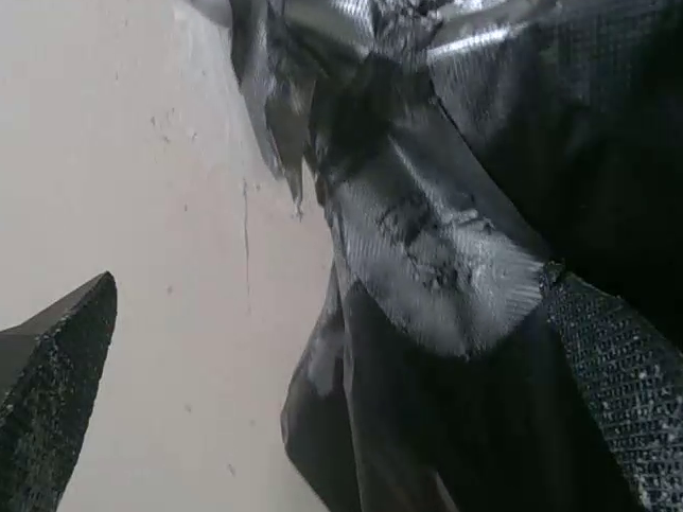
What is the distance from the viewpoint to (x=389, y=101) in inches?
4.97

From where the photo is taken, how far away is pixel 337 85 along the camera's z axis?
0.13 m

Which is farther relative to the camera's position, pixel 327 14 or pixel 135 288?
pixel 135 288

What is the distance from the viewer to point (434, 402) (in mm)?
143

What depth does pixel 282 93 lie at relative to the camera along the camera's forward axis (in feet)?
0.43

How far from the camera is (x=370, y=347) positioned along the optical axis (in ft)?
0.49

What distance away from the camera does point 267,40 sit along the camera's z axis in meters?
0.13

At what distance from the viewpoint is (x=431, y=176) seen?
0.427 feet

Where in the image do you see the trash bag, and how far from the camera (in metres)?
[401,211], 0.136 metres

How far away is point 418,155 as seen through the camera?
13.0 cm

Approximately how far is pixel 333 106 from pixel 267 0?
2.6 cm

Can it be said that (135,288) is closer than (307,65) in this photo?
No

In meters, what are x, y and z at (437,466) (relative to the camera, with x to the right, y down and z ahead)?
(0.027, 0.046, 0.151)

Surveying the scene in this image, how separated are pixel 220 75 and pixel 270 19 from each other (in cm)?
7.2

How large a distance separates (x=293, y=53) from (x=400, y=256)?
4.8cm

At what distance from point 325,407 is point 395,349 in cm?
7.0

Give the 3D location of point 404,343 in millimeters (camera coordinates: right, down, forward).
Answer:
(17, 18, 143)
